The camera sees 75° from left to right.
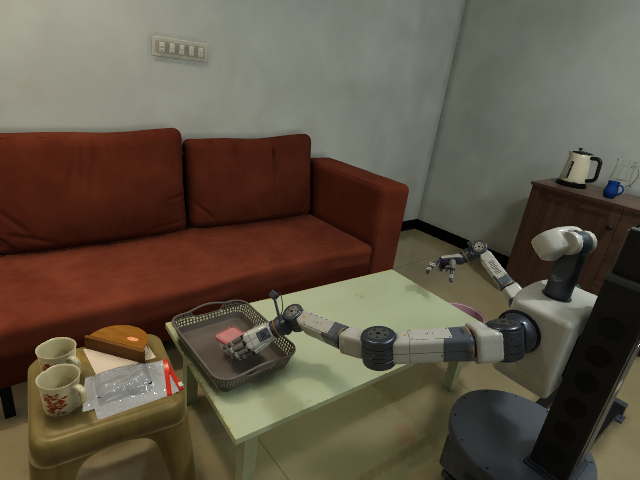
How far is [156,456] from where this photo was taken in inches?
56.71

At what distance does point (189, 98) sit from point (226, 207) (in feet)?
2.057

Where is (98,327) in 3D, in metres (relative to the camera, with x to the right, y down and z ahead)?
(-0.846, 0.334, 1.583)

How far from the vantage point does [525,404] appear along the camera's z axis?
5.034ft

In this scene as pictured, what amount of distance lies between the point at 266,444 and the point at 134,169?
1.416 meters

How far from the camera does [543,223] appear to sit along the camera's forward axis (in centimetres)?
269.7

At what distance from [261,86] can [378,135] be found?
114.3 cm

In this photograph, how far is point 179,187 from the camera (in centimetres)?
224.4

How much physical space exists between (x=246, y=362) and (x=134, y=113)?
146.7 cm

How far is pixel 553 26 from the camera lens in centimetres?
290.7

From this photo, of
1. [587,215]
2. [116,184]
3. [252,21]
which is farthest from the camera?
[587,215]

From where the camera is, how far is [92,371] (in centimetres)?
117.3

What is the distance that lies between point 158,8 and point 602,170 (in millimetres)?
2889

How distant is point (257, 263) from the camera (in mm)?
2066

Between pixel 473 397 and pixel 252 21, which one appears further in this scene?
pixel 252 21

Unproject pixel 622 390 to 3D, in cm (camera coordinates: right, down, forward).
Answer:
(153.8, 76.5, 210.6)

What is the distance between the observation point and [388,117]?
10.834ft

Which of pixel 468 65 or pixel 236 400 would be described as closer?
pixel 236 400

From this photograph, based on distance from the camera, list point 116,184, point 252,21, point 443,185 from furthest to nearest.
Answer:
point 443,185
point 252,21
point 116,184

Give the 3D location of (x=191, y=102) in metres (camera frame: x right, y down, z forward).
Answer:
(-0.710, -0.760, 2.289)

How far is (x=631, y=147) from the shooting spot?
2663mm

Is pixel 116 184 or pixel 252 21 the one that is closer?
pixel 116 184

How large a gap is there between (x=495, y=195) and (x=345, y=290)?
205.1 cm
